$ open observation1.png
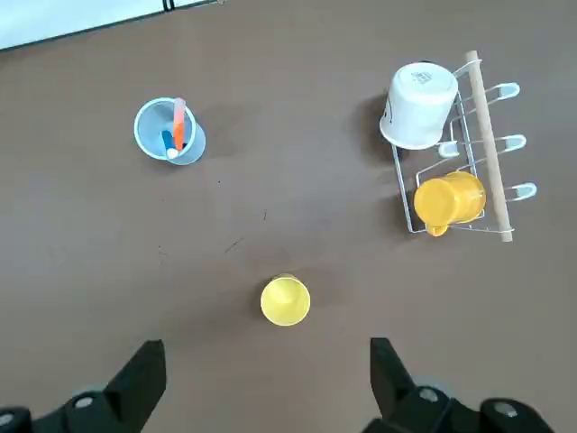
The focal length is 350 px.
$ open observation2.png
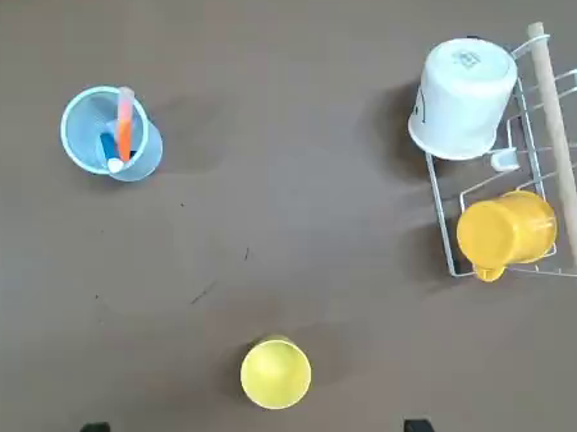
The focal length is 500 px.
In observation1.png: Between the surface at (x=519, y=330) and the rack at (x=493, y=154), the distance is 38 cm.
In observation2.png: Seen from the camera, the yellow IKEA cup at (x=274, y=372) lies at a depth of 59 cm.
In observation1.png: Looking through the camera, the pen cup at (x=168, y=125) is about 57 cm away.
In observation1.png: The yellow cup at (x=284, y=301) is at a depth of 61 cm.
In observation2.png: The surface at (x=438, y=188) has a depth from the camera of 62 cm.
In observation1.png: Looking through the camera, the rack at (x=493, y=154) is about 44 cm away.
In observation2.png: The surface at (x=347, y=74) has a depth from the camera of 62 cm.
